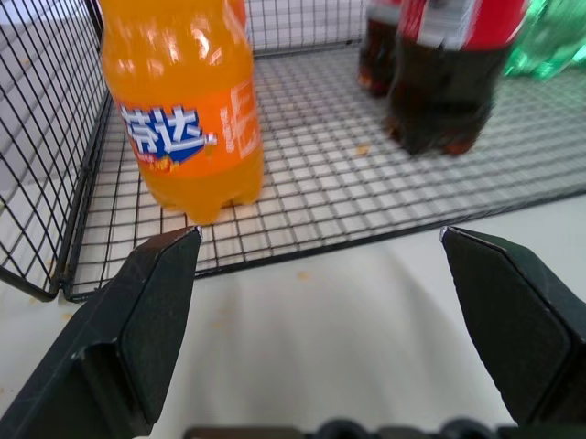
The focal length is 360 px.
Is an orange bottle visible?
Yes
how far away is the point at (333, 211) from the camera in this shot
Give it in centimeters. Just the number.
19.8
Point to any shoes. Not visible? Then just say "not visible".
not visible
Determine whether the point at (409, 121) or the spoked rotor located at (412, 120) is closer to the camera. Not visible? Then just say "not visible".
not visible
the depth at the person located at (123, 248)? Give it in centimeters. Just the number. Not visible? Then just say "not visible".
not visible
